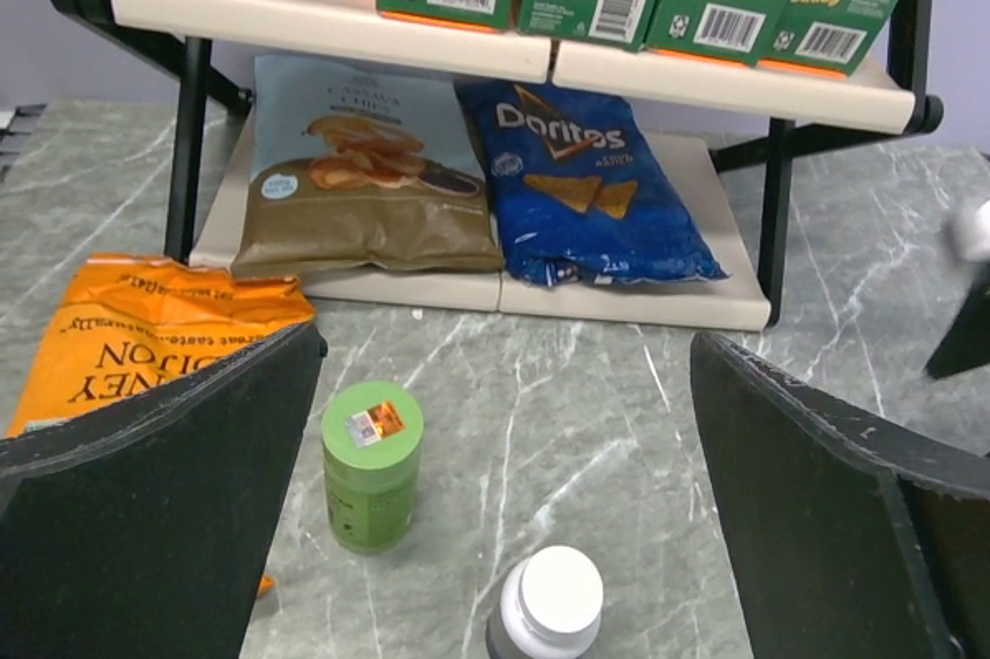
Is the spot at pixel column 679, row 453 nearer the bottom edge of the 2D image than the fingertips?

yes

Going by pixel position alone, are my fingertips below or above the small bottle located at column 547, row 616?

above

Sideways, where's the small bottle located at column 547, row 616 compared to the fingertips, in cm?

right: 1.5

